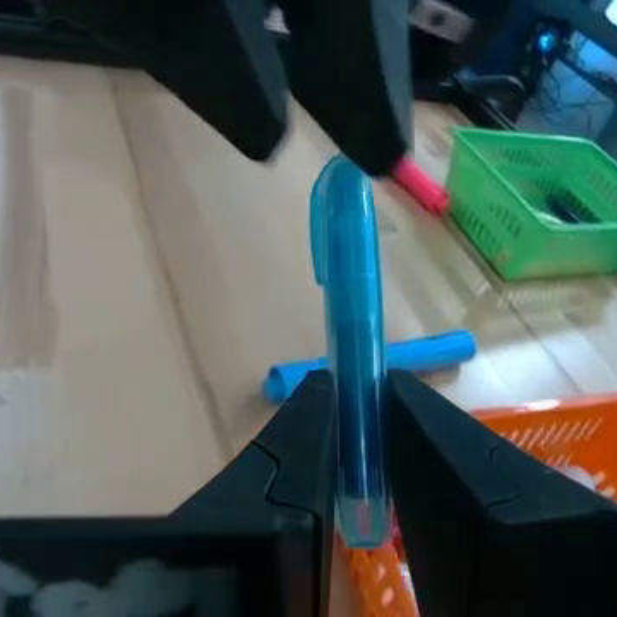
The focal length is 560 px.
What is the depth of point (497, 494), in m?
0.062
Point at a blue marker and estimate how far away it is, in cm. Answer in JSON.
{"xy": [343, 211], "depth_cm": 12.9}
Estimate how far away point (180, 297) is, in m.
0.284
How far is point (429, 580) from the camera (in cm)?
7.8
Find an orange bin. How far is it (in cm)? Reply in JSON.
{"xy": [605, 436], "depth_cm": 24.6}
